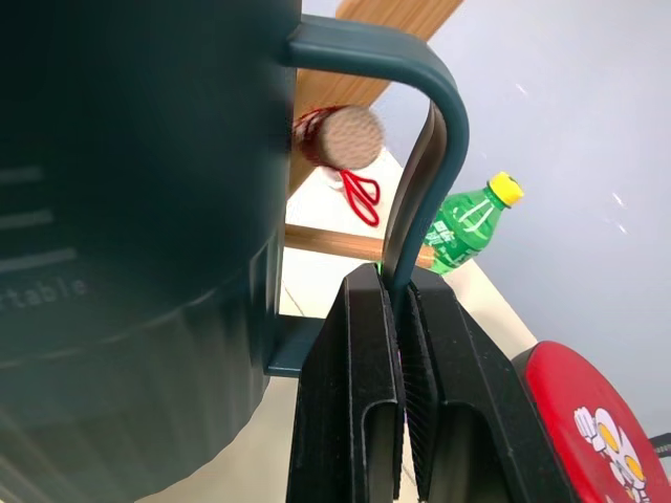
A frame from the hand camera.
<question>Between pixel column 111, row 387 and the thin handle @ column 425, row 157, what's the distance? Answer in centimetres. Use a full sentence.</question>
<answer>distance from pixel column 111, row 387 to the thin handle @ column 425, row 157 is roughly 6.8cm</answer>
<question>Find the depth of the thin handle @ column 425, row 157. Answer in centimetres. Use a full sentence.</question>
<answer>From where the picture was taken, the thin handle @ column 425, row 157 is about 7.2cm away.</answer>
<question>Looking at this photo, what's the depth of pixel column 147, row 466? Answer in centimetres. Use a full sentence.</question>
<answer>The distance between the lens and pixel column 147, row 466 is 9.2cm.</answer>
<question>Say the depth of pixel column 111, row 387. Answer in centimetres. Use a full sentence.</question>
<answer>The range from the camera to pixel column 111, row 387 is 7.2cm.</answer>
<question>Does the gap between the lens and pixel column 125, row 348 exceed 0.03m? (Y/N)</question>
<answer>Y.</answer>
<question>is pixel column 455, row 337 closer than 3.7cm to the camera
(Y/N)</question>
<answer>N.</answer>
